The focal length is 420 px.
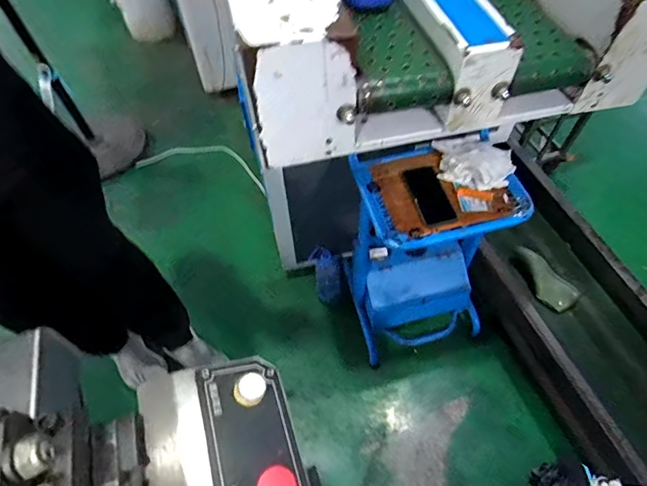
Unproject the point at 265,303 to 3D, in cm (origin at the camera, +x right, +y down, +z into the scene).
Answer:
(-18.1, 19.5, 135.7)

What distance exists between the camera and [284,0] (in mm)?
575

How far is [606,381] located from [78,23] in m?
2.939

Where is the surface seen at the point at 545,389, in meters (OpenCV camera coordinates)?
(0.655, 0.433, 1.188)

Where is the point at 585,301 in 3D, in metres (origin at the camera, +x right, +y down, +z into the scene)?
(0.811, 0.183, 1.238)

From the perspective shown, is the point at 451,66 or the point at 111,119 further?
the point at 111,119

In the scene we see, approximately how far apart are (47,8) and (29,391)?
2575 mm

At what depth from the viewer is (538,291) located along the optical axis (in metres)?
1.260

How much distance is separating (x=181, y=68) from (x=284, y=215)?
5.039 feet

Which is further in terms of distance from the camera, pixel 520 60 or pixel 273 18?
pixel 520 60

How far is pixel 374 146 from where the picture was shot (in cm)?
70.2

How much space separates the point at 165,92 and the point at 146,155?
50.5 cm

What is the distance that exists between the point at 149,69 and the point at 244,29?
2.120 m

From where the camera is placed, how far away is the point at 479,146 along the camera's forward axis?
961 millimetres

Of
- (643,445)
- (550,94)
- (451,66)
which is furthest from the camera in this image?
(643,445)

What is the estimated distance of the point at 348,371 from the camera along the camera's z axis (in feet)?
4.283

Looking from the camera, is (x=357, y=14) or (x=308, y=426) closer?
(x=357, y=14)

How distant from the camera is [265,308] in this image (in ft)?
4.416

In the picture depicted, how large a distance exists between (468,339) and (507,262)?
28.0 cm

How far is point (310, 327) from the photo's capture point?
1.358 m

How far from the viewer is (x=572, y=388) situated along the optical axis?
107.1 cm

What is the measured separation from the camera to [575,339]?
1170 mm

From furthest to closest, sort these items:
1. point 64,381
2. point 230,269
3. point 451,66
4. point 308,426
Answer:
point 230,269, point 308,426, point 451,66, point 64,381
